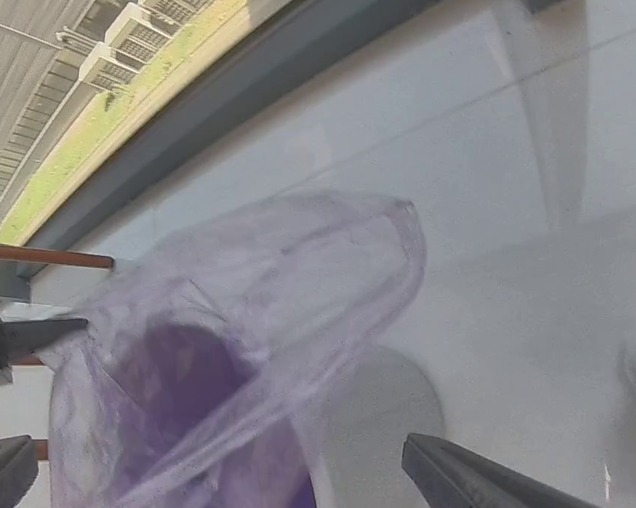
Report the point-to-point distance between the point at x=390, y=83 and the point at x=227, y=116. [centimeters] 23.8 cm.
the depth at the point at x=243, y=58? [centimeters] 49.4 cm.
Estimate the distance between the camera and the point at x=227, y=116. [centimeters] 53.0 cm.
